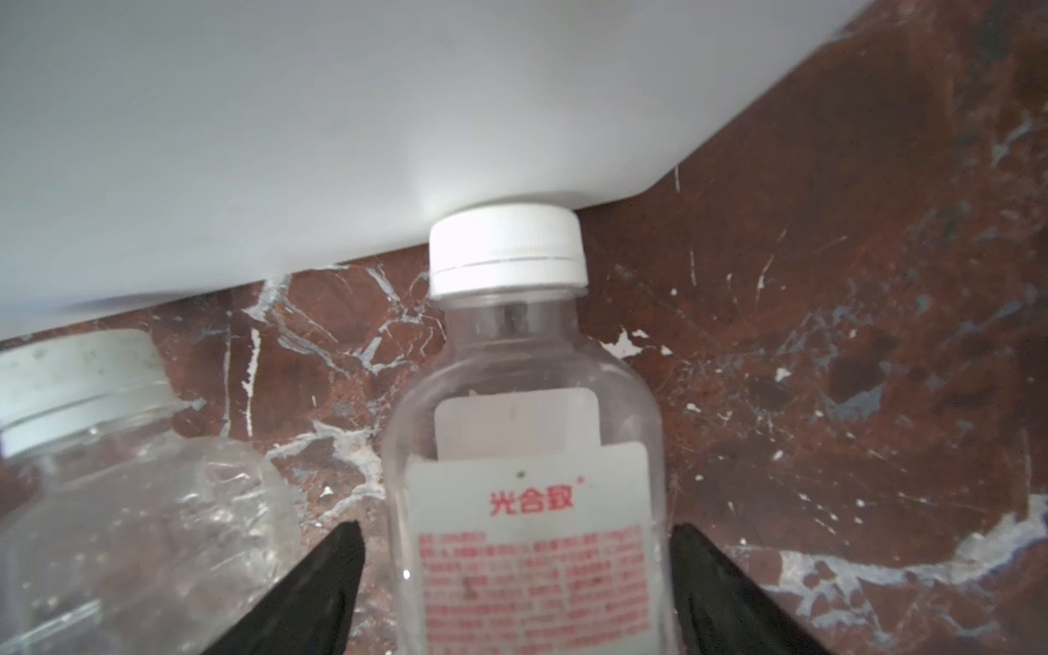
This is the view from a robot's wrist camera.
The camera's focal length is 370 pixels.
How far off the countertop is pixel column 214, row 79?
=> approximately 8.6 centimeters
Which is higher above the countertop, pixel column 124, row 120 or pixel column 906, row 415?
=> pixel column 124, row 120
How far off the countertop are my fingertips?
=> approximately 3.0 centimeters
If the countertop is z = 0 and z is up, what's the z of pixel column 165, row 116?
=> approximately 8.3 centimeters
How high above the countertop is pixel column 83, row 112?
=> approximately 8.6 centimeters
